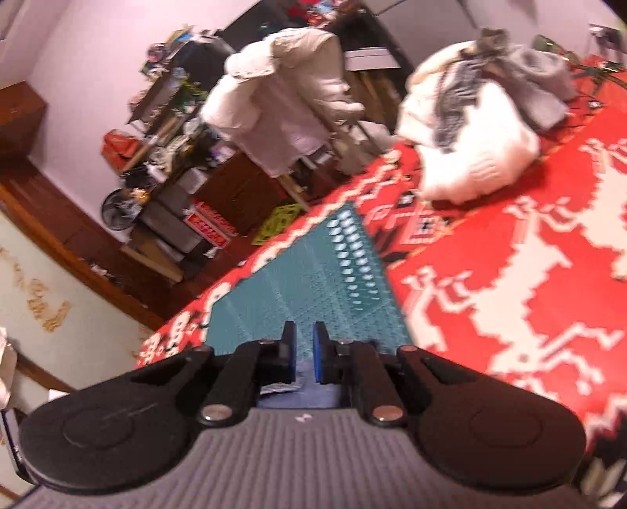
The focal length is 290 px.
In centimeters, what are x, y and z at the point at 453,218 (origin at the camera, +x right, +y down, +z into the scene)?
(13.9, -3.6, 24.2)

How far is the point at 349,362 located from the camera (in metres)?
0.08

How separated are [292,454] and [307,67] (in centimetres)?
101.4

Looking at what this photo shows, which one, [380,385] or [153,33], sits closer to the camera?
[380,385]

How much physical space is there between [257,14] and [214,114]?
1186 mm

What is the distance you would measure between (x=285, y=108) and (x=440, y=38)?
104.0 cm

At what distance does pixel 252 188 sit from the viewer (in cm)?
182.2

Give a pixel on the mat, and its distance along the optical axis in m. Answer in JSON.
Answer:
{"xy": [314, 290], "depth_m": 0.322}

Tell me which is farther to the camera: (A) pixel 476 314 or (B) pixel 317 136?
(B) pixel 317 136

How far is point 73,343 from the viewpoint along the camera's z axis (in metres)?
1.19

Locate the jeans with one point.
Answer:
(306, 392)

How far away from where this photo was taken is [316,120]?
903mm

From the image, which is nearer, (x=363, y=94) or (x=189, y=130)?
(x=363, y=94)

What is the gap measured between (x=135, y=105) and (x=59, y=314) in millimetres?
1472

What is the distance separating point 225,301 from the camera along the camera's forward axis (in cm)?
45.6

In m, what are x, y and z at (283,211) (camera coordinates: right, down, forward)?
(-0.110, -0.266, 1.680)

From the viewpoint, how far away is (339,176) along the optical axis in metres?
1.56

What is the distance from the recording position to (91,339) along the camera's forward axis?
1.31 m

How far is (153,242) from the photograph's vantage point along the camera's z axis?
2431 millimetres
